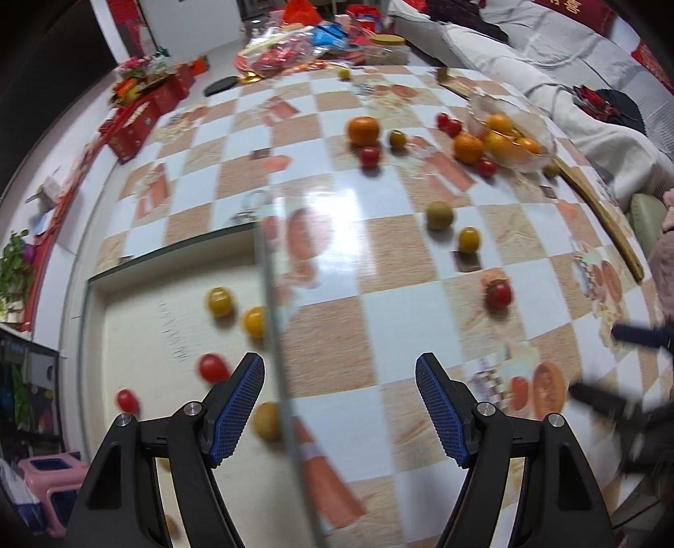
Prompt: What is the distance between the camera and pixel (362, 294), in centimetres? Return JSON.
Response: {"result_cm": 19.2}

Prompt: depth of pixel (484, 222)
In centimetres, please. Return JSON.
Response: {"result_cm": 21.1}

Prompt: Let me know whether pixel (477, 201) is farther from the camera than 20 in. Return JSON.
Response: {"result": false}

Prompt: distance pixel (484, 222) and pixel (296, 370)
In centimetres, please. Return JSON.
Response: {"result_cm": 20.7}

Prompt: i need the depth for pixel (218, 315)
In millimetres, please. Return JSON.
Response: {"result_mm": 179}

